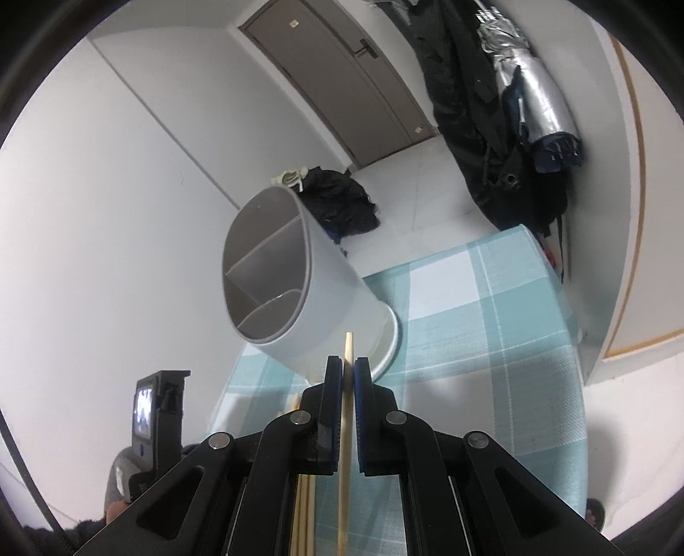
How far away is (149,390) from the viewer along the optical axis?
0.163 m

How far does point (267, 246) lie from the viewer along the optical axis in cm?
20.9

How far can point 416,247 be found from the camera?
1.050 meters

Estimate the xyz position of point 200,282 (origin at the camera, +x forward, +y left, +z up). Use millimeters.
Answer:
(1050, 665, 63)

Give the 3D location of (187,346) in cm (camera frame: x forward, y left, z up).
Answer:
(94.2, 67.4, -21.1)

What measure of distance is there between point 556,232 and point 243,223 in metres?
0.575

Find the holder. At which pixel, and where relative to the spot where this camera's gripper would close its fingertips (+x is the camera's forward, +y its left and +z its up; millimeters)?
(334, 291), offset (60, 12, 40)

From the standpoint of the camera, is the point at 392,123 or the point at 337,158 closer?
the point at 392,123

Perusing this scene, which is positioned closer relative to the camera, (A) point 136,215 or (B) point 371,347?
(B) point 371,347

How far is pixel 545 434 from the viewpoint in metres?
0.115

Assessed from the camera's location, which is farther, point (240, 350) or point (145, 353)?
point (240, 350)

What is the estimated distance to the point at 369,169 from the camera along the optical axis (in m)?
2.237

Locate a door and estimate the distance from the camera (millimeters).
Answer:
(342,86), 1768 millimeters

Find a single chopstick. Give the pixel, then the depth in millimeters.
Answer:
(349, 351), 127 millimeters

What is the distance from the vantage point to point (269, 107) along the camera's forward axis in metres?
1.629

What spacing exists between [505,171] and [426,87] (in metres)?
0.162

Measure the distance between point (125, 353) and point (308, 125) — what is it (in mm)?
2244

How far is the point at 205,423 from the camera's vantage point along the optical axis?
0.918m

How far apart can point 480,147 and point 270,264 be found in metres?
0.322

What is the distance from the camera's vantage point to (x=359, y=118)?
2.000 metres
